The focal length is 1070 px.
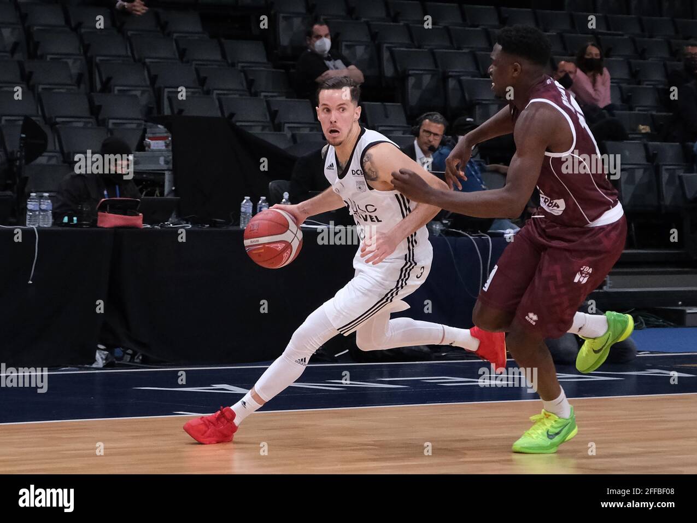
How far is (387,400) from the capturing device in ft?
20.7

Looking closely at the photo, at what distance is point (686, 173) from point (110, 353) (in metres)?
6.86

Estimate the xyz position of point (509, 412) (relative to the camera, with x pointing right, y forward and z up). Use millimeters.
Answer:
(873, 5806, -815)

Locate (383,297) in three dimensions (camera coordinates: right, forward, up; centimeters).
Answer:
(15, 475, -16)

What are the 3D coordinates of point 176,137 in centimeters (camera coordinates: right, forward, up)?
(-144, 899, 104)

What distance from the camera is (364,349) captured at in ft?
17.0

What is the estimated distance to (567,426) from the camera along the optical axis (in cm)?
449

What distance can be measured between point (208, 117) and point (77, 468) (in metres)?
5.59

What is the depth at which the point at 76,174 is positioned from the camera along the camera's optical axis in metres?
7.90

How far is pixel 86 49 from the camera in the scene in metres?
11.1

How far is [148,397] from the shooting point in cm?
622

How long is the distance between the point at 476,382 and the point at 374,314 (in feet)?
8.18

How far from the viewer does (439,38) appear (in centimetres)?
1318

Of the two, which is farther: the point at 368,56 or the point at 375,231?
the point at 368,56

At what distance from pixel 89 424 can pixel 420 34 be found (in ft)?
29.0

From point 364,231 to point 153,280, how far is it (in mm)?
3181

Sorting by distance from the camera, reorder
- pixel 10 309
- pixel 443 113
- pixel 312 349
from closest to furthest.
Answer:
1. pixel 312 349
2. pixel 10 309
3. pixel 443 113

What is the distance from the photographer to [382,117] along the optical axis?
37.6 ft

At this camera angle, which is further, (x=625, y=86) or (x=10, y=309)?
(x=625, y=86)

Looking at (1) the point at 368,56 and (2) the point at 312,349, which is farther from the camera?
(1) the point at 368,56

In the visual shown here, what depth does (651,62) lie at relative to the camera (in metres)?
13.9
